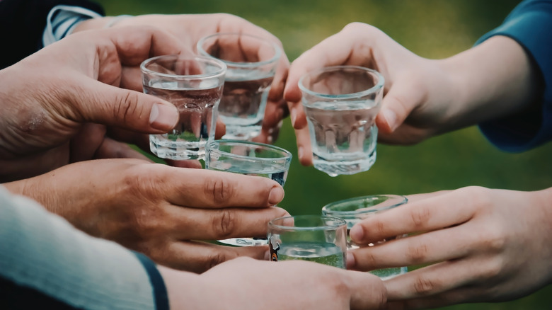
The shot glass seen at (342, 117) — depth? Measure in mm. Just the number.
566
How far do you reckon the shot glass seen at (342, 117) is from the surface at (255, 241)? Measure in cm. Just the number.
8.8
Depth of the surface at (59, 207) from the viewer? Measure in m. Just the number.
0.531
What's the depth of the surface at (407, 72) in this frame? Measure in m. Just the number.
0.640
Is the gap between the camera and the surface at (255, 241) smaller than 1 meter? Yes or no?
Yes
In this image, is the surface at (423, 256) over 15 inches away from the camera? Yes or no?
Yes
